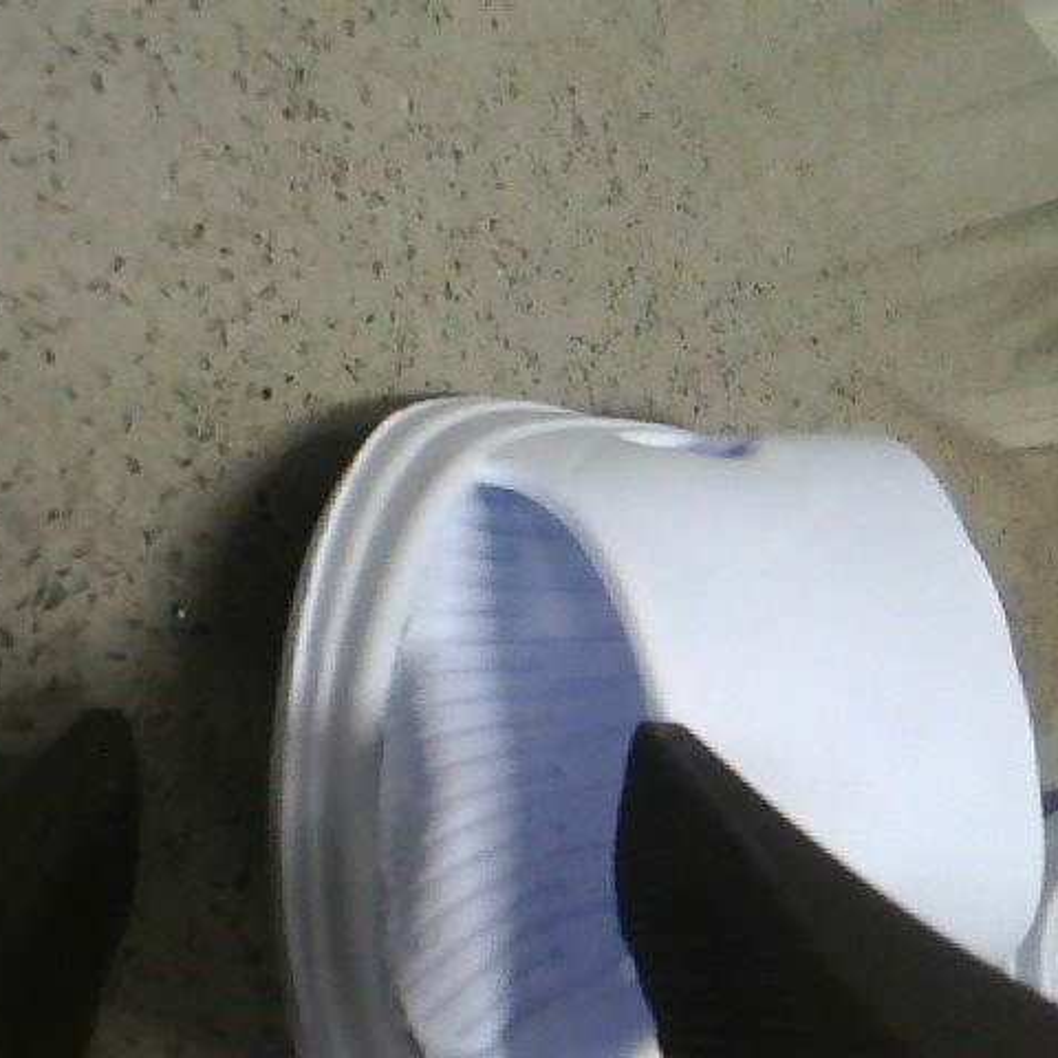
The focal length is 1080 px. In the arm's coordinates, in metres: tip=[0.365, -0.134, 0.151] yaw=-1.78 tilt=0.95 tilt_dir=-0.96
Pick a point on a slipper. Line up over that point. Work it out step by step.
Slipper: at (534, 583)
Where the gripper would land: (362, 793)
Offset right in the image ≈ 0.032 m
Offset up in the image ≈ 0.028 m
Image right, in the arm's axes = (cos(yaw), sin(yaw)) = (cos(-1.78), sin(-1.78)) = (-0.208, -0.978)
Image up, in the arm's axes = (-sin(yaw), cos(yaw)) = (0.978, -0.208)
Move = offset right × image right + offset up × image up = 0.032 × (-0.208, -0.978) + 0.028 × (0.978, -0.208) = (0.021, -0.037) m
New position = tip + move = (0.365, -0.134) + (0.021, -0.037) = (0.386, -0.171) m
Distance to move = √(0.021² + (-0.037)²) = 0.043 m
Lined up before the move (within 0.02 m)? 0.043 ≥ 0.02, so no
